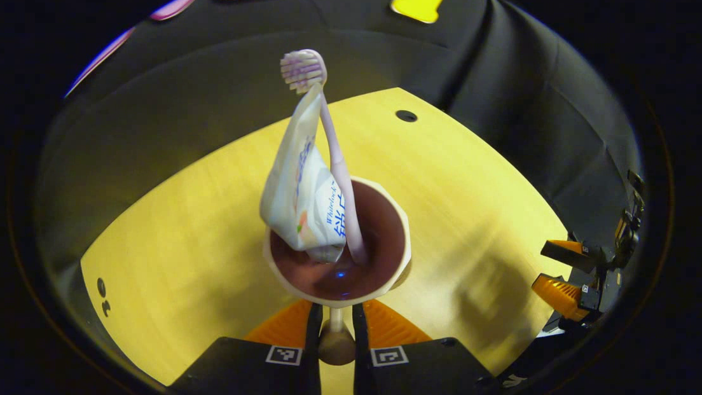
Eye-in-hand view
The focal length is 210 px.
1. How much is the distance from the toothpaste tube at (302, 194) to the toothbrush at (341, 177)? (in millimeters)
34
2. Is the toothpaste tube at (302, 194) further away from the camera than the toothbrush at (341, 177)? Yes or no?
no
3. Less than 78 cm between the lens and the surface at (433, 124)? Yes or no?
yes
